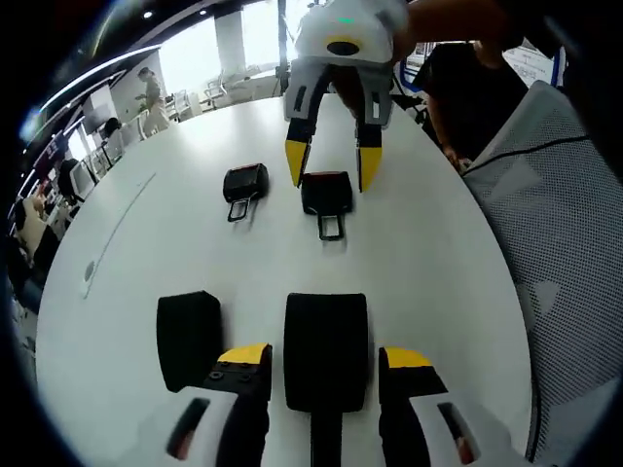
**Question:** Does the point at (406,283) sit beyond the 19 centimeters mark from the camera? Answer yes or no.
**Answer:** no

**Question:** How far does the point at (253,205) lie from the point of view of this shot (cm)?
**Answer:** 20.6 centimeters

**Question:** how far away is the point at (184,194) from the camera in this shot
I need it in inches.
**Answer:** 9.2 inches

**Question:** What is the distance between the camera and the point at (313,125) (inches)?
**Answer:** 6.5 inches

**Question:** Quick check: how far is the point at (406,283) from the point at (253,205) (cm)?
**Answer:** 16.5 centimeters

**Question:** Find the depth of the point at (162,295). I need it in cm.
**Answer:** 14.6 centimeters

